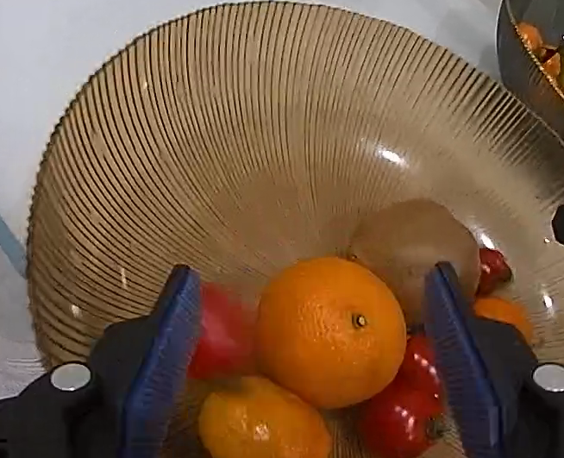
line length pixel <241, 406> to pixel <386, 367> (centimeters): 5.6
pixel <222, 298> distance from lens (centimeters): 18.6
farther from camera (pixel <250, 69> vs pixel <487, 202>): pixel <487, 202>
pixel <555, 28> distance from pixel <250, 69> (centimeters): 33.8
